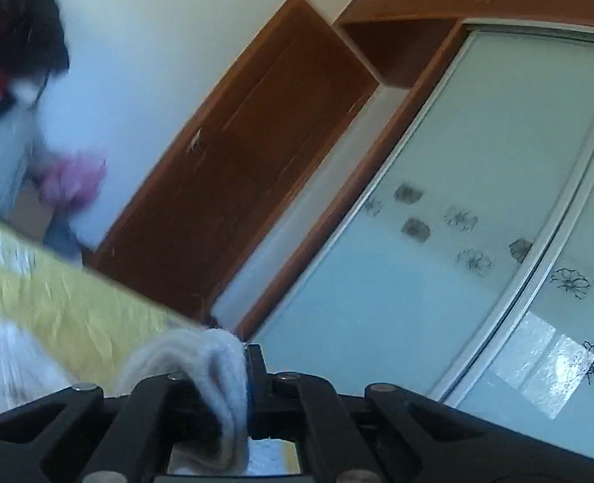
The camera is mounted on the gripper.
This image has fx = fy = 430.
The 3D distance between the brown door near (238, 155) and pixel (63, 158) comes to 3.4 ft.
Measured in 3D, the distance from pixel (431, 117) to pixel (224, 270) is 5.5 ft.
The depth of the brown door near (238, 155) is 8.3 ft.
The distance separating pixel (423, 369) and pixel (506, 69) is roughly 3.8 ft.
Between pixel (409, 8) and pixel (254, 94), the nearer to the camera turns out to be pixel (409, 8).
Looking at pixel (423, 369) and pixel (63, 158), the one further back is pixel (63, 158).
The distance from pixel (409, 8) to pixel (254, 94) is 3.4 ft.
